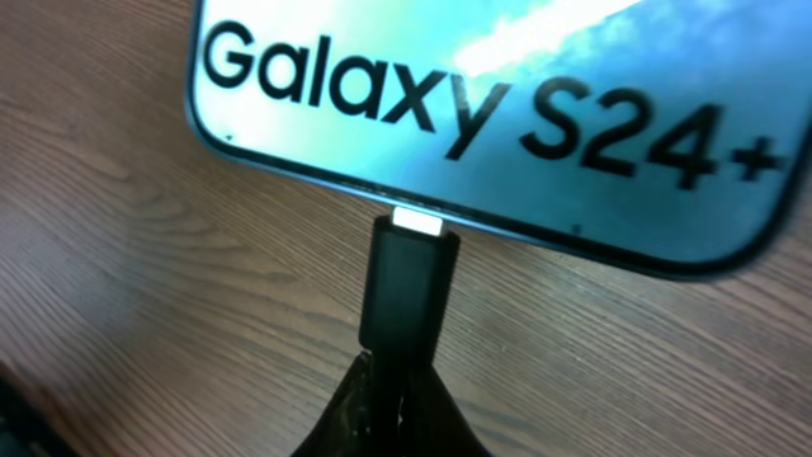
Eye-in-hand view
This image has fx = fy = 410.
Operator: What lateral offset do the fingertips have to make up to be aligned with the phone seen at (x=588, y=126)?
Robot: 21 millimeters right
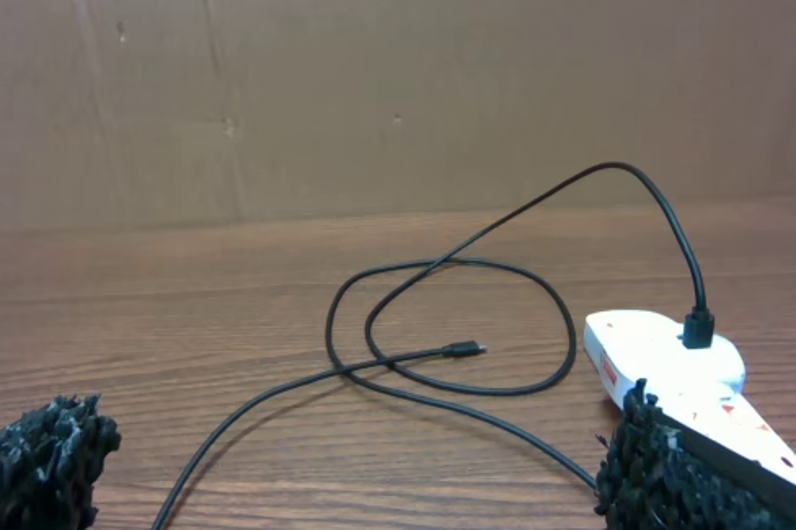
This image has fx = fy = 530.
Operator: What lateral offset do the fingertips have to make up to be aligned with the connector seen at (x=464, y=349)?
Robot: 76 millimeters right
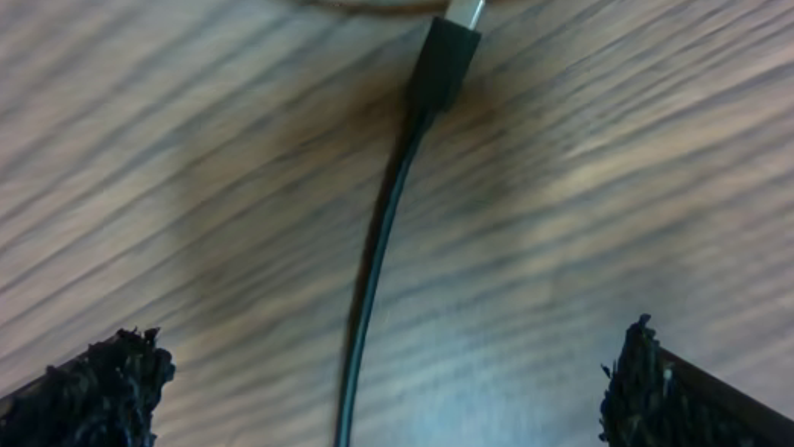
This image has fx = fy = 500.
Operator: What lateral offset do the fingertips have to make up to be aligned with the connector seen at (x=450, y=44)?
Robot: 14 millimeters right
